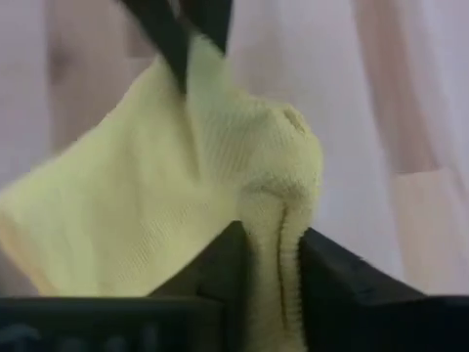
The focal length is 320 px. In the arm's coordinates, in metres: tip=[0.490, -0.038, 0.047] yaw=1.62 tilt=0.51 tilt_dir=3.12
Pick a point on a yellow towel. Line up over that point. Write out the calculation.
Yellow towel: pixel (277, 220)
Spot straight below the gripper: (264, 231)
Error right in the image ≈ 0.002 m
Error up in the image ≈ 0.003 m
Image right, in the arm's axes = (cos(yaw), sin(yaw)) = (cos(1.62), sin(1.62)) = (-0.049, 0.999)
Image up, in the arm's axes = (-sin(yaw), cos(yaw)) = (-0.999, -0.049)
Move = error right × image right + error up × image up = 0.002 × (-0.049, 0.999) + 0.003 × (-0.999, -0.049) = (-0.003, 0.002) m
New position = tip + move = (0.490, -0.038) + (-0.003, 0.002) = (0.487, -0.036) m
Distance to move = √((-0.003)² + 0.002²) = 0.004 m
Lined up to begin with (within 0.02 m)? 0.004 < 0.02, so yes
